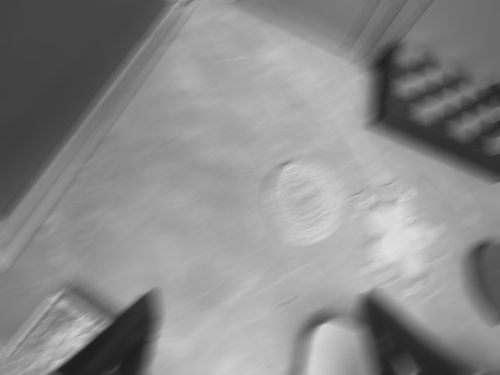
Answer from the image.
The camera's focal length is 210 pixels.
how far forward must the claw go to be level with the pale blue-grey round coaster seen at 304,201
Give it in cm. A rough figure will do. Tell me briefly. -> 18 centimeters more.
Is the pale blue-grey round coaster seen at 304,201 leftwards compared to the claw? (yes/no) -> No
